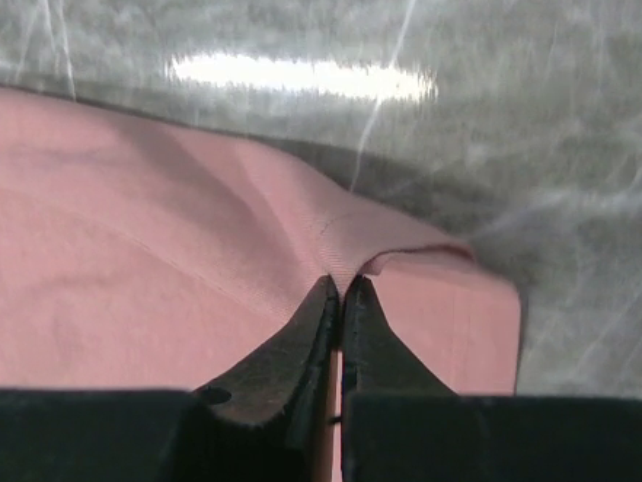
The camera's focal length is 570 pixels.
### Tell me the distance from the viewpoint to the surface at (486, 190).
207 millimetres.

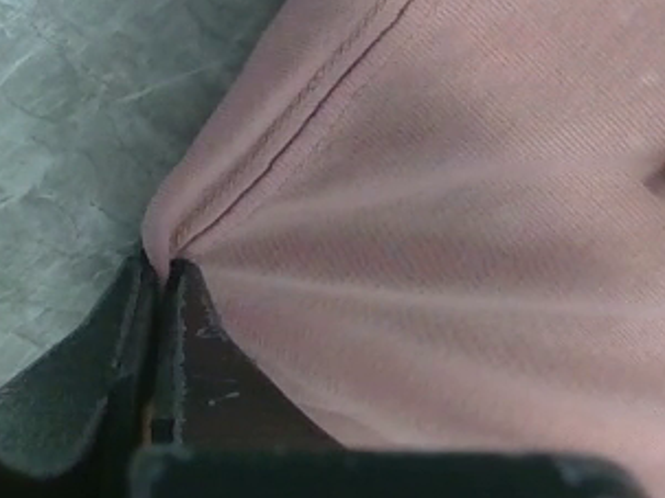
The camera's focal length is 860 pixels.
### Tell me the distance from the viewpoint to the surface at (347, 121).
137 millimetres.

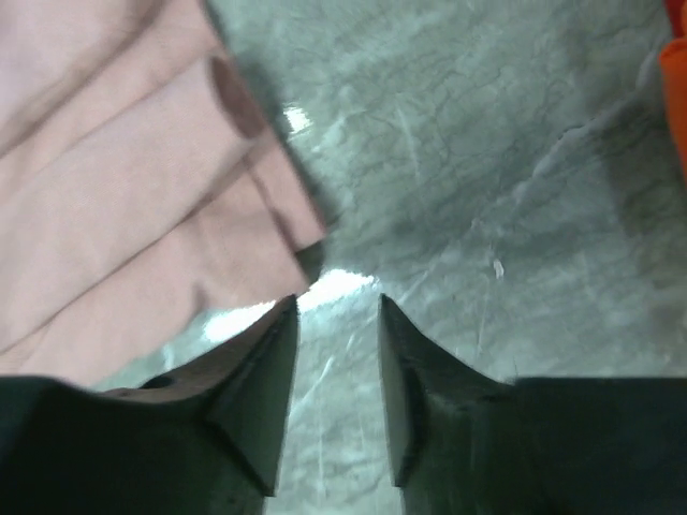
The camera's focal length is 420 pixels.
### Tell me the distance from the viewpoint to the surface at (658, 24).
133 millimetres.

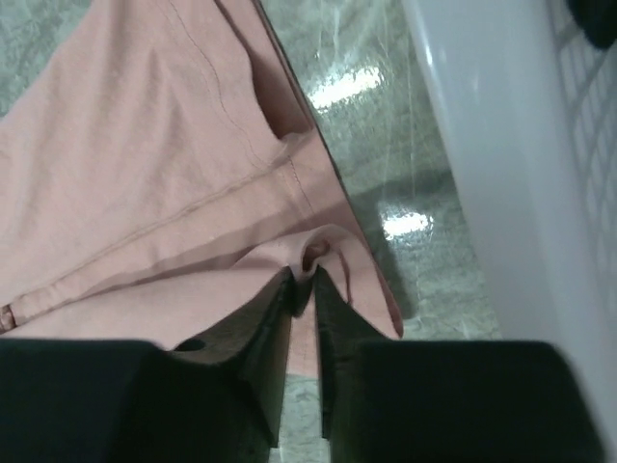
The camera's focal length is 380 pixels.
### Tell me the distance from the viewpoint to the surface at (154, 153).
212 millimetres.

